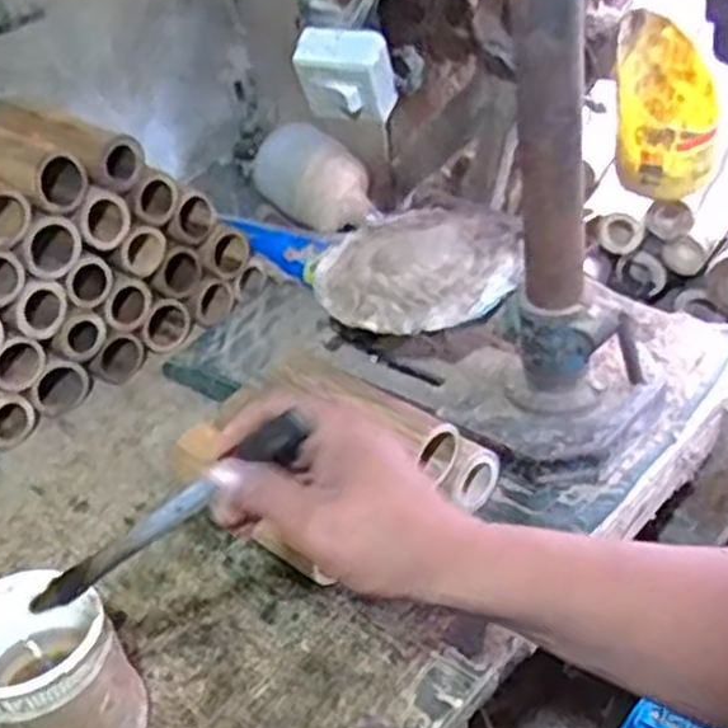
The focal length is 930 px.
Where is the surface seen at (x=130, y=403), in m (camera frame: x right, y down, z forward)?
(-0.230, 0.042, 0.930)

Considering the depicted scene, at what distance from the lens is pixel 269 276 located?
1.058m

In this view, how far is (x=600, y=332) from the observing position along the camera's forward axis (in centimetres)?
73.5

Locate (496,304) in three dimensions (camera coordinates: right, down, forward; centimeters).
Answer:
(10.6, -4.5, 74.9)

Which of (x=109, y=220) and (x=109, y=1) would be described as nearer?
(x=109, y=220)

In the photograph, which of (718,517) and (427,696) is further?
(718,517)

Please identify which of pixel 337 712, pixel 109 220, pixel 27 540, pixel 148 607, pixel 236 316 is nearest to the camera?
pixel 337 712

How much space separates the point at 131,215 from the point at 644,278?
1.835 feet

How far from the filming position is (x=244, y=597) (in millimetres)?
704

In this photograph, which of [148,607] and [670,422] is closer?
[148,607]

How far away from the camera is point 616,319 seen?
74.0 cm

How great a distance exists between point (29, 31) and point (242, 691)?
2.322 feet

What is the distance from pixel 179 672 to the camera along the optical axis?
25.78 inches

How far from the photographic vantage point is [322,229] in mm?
1123

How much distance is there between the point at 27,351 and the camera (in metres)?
0.890

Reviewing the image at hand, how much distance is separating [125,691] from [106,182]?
1.552 ft

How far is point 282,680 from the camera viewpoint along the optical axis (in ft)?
2.105

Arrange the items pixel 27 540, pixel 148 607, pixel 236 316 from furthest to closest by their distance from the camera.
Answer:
pixel 236 316 > pixel 27 540 > pixel 148 607

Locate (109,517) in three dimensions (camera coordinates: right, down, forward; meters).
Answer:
(-0.218, 0.134, 0.798)

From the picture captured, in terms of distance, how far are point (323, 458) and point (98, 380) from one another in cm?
58.0

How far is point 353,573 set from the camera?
410 millimetres

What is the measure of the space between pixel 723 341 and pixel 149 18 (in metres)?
0.702

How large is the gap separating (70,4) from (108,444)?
0.471 metres
